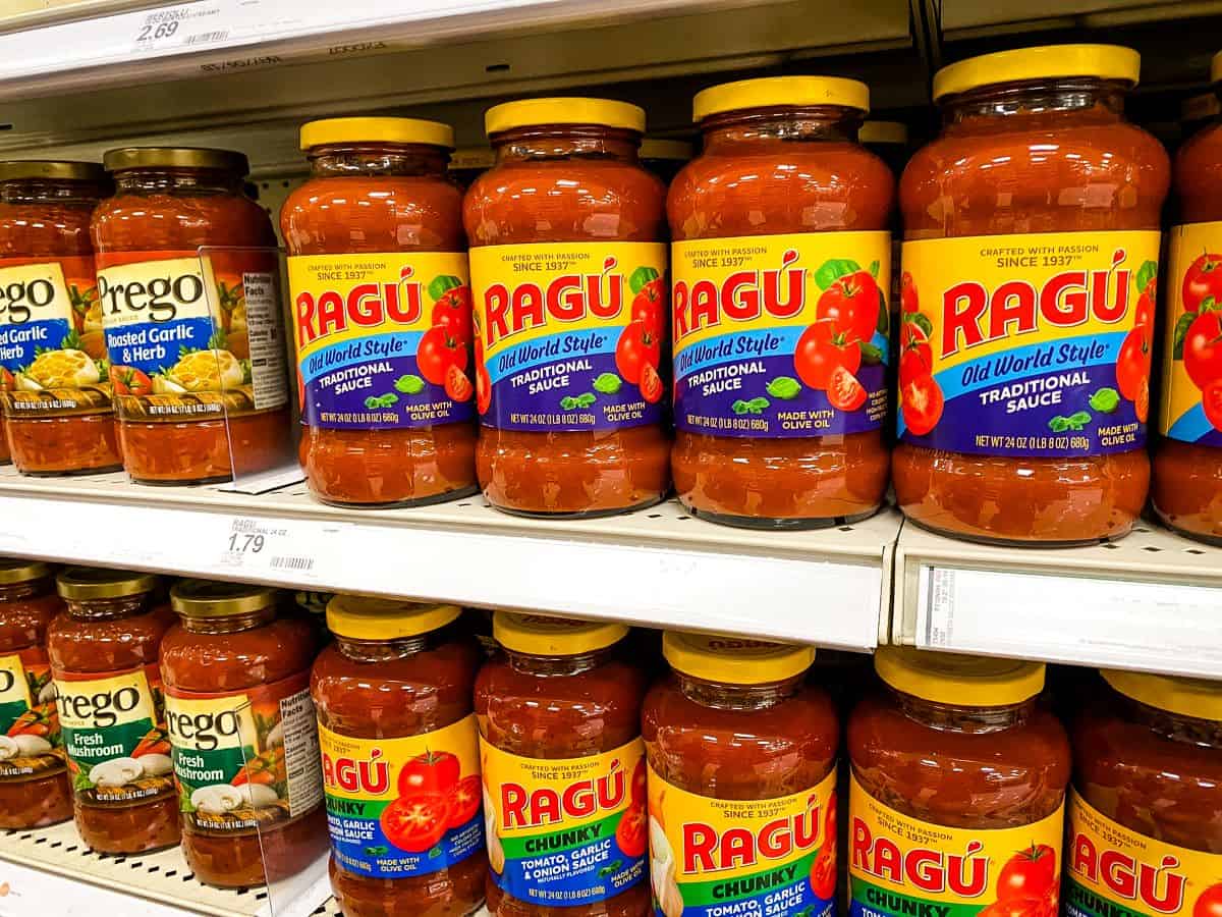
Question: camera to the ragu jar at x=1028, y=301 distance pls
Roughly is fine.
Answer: The depth is 17 inches.

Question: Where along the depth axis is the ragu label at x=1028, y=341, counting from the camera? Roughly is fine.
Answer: 17 inches.

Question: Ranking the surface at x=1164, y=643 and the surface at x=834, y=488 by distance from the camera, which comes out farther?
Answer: The surface at x=834, y=488 is more distant.

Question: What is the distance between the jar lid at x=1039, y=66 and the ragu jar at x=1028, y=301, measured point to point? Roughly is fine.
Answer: My estimate is 3 inches.

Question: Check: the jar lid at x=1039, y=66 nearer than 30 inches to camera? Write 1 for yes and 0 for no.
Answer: 1

